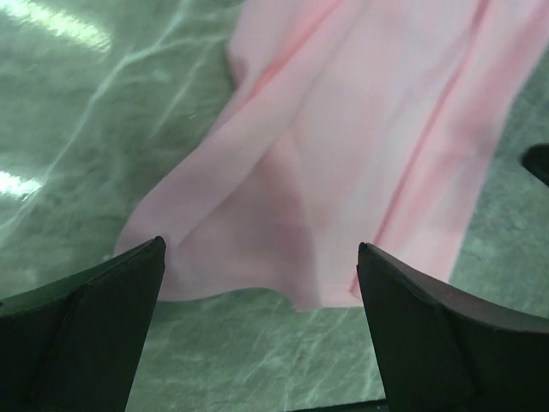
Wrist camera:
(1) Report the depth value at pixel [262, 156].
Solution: 7.9 inches.
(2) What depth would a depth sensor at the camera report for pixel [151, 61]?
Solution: 6.4 inches.
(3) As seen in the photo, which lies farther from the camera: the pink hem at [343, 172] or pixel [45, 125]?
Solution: The pink hem at [343, 172].
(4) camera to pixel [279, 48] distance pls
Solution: 7.4 inches.
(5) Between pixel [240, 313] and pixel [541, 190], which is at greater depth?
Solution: Pixel [541, 190].
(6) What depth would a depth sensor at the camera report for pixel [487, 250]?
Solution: 13.6 inches.
